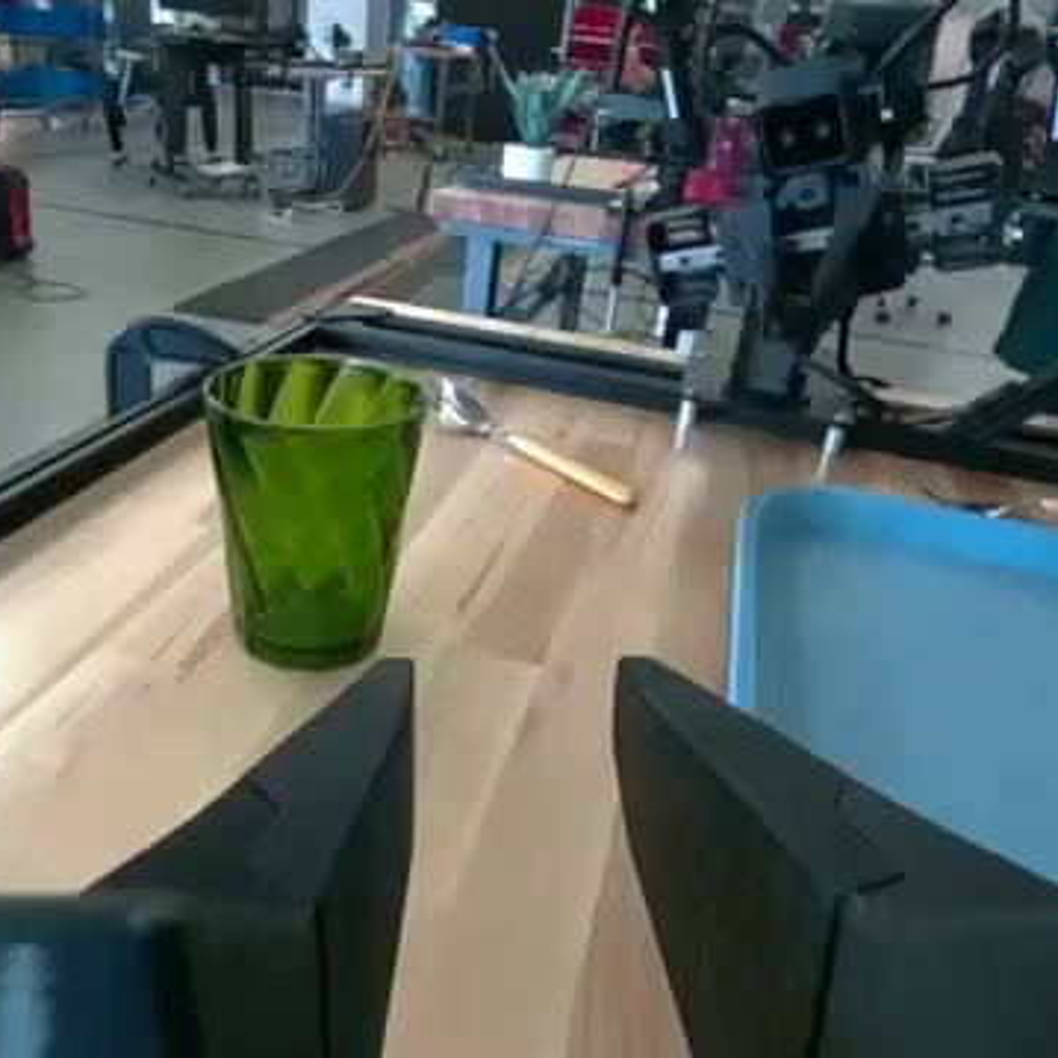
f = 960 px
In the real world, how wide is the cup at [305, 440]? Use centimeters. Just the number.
7.1
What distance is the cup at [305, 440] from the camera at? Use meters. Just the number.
0.353
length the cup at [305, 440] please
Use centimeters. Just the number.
13.6
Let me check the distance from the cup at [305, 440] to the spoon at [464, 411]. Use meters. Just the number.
0.348
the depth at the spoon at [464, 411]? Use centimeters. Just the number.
69.0
